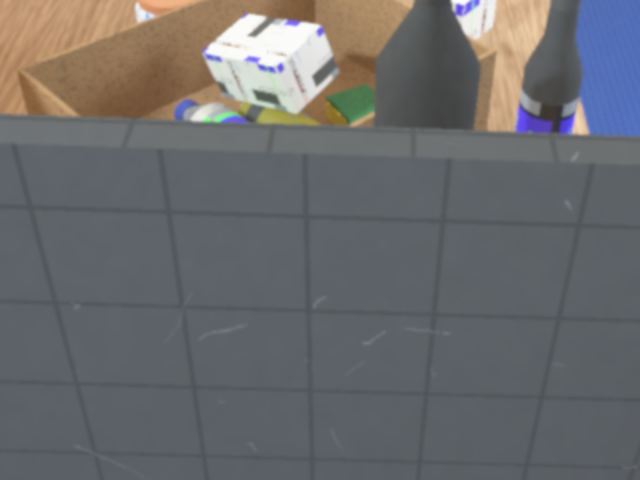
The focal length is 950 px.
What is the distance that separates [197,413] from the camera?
0.50 meters

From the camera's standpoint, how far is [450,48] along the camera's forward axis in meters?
0.74

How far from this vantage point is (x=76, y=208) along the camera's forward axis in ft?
1.35

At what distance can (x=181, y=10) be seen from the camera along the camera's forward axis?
3.514 feet

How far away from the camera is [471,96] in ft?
2.51

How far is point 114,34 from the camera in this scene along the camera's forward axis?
3.374 feet

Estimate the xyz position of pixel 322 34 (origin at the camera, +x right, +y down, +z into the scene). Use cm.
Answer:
(0.2, -21.8, 99.4)

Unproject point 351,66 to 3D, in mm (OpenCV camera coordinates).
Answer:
(40, -221, 1195)

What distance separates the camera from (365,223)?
1.334ft

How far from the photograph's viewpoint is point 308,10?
47.49 inches

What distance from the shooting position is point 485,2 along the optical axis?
1.22 meters

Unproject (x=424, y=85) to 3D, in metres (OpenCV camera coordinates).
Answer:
(0.083, -0.123, 0.744)
